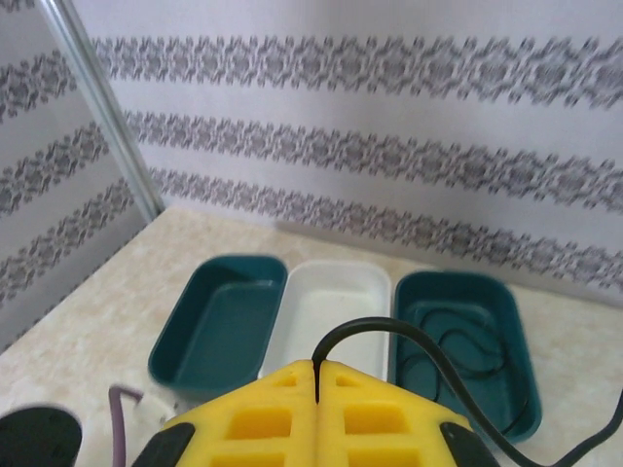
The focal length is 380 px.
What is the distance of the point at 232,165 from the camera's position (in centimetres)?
74.3

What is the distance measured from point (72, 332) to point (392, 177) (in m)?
0.60

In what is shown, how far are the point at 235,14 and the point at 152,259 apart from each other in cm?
48.5

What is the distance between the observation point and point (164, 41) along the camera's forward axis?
62.3 cm

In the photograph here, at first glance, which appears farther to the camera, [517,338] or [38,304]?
[38,304]

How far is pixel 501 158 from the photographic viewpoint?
1.671 ft

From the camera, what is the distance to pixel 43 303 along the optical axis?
74.1cm

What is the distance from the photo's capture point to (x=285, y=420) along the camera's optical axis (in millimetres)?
71

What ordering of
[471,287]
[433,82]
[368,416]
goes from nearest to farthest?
[368,416] → [433,82] → [471,287]

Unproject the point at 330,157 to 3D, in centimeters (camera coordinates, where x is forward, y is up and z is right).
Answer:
(63.1, 13.2, 3.1)

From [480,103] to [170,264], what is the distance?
61.1cm

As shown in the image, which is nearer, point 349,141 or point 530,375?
point 530,375

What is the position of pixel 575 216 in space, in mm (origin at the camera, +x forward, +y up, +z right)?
(515, 29, 359)

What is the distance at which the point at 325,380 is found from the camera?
3.13 inches

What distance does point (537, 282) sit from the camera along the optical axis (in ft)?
1.99

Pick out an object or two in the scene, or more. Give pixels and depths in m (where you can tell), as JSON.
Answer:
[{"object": "white tub", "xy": [336, 302], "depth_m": 0.638}, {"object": "black cable", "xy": [390, 329]}]

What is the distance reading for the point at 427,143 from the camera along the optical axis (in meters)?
0.54

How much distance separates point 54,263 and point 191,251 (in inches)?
10.38
